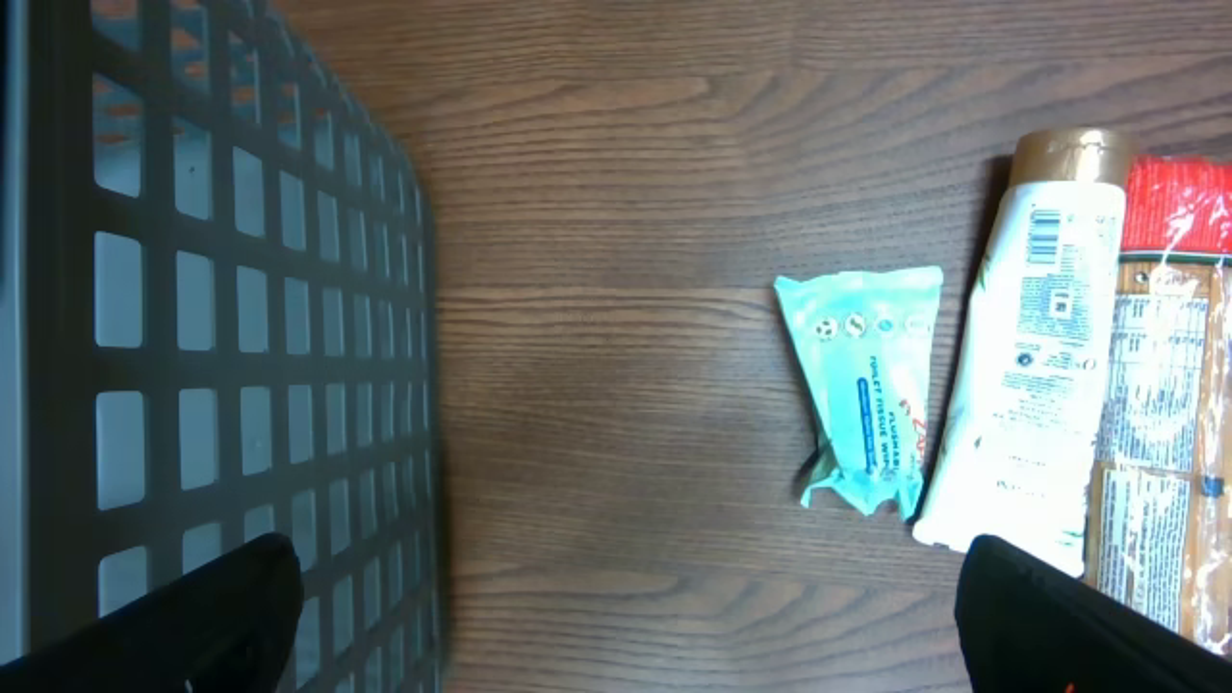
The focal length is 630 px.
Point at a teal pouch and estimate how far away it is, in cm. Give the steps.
Pixel: (857, 314)
Endpoints: (858, 271), (871, 513)
Span in pixels = √((871 - 858)² + (513 - 271)²) = 242 px
Physical span ≈ 12.3 cm
Distance from the camera = focal length · physical span / span in pixels = 630 · 12.3 / 242 = 32.0 cm
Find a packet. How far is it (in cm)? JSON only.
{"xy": [1157, 522], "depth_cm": 28.7}
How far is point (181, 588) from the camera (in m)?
0.071
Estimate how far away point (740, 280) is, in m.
0.353
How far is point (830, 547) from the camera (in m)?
0.342
